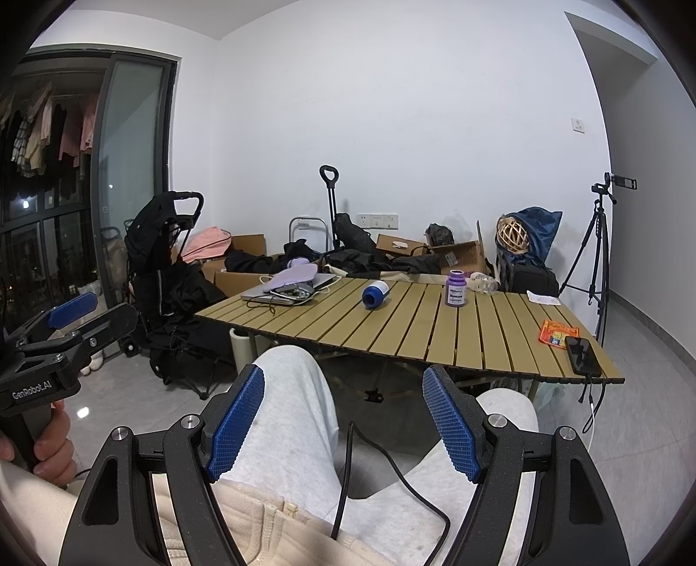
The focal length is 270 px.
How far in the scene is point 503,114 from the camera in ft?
3.394

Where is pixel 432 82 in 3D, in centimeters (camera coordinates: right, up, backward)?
(51.6, 124.2, -113.3)

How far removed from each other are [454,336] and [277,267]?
3.422 ft

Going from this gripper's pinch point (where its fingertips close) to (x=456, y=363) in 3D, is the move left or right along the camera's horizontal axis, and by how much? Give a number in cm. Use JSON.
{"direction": "right", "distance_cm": 21.0}

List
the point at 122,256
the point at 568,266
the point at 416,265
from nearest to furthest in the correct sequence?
the point at 416,265 → the point at 568,266 → the point at 122,256

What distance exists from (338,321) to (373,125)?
4.198 feet

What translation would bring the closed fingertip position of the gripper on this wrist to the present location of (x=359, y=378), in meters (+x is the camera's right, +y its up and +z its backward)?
(0.042, -0.189, -0.575)

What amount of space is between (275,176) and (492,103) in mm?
1489

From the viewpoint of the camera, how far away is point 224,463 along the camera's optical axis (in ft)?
0.231

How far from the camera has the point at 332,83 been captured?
1.342m

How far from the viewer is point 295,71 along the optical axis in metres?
1.388

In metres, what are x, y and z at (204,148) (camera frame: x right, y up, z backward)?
(-1.171, 1.239, -1.780)

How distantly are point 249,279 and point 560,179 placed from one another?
1.747 m

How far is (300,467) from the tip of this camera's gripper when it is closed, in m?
0.202

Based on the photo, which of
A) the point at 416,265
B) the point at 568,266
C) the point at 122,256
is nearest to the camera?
the point at 416,265

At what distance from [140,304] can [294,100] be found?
1599 mm

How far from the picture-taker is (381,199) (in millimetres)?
1472

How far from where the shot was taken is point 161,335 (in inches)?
40.25

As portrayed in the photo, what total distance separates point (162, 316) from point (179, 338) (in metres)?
0.210

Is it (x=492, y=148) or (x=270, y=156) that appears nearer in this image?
(x=492, y=148)

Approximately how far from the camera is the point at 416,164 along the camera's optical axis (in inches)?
52.30

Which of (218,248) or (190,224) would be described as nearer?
(190,224)

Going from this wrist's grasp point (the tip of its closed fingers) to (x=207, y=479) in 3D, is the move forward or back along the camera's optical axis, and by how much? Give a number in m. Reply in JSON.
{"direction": "back", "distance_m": 0.071}

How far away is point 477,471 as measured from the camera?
62 mm

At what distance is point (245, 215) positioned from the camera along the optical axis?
1.880 metres

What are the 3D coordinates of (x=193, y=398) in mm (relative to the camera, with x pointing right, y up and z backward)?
(-715, -489, -1063)

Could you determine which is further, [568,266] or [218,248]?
[218,248]
